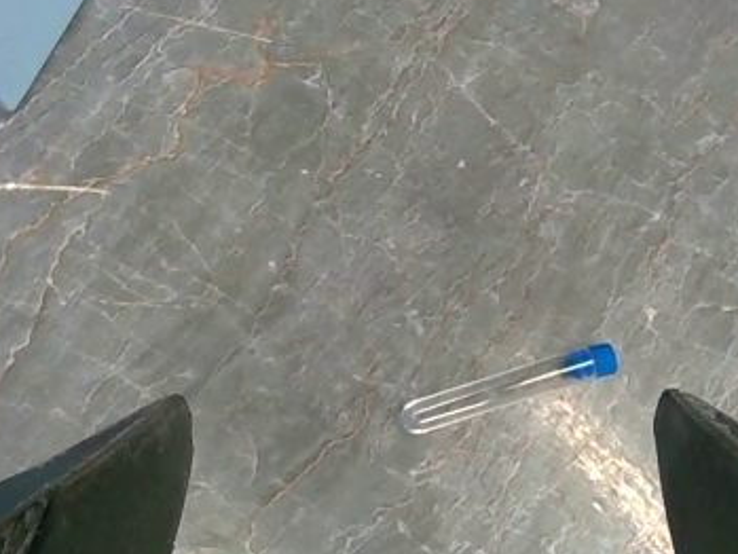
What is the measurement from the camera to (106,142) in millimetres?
331

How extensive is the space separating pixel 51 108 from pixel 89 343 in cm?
9.4

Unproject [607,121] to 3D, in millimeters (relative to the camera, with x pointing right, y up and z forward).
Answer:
(100, 65, 342)

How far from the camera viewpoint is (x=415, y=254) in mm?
326

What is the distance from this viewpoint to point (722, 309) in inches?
12.86

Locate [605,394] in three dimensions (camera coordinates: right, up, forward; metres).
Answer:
(0.093, -0.046, 0.317)

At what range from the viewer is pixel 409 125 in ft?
1.109

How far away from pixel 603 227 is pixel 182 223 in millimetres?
166

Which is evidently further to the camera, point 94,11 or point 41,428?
point 94,11

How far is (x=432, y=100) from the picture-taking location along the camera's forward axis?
1.119ft

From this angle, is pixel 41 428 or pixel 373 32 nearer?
pixel 41 428

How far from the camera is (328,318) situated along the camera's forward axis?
31.9 cm

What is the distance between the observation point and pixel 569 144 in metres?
0.339

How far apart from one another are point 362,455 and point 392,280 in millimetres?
68

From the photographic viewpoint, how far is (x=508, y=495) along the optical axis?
1.007 feet

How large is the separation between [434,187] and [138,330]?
0.126 m

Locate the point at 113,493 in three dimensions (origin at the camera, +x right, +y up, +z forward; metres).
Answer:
(-0.034, -0.029, 0.113)

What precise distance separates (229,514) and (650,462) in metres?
0.160

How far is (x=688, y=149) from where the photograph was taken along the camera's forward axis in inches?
13.44

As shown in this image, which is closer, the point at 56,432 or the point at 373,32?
the point at 56,432

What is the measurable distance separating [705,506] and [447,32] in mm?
268
